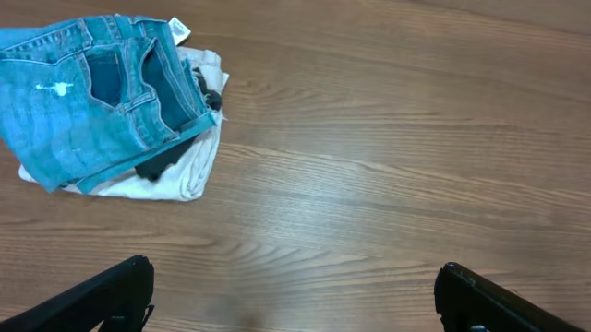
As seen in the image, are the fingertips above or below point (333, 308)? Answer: above
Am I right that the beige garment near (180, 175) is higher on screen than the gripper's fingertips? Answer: yes
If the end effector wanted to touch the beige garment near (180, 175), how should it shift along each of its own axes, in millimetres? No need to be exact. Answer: left by 174 mm / down by 135 mm / forward by 323 mm
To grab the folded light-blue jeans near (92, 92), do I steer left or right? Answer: left
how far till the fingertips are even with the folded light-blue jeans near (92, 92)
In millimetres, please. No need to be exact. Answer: about 323 mm
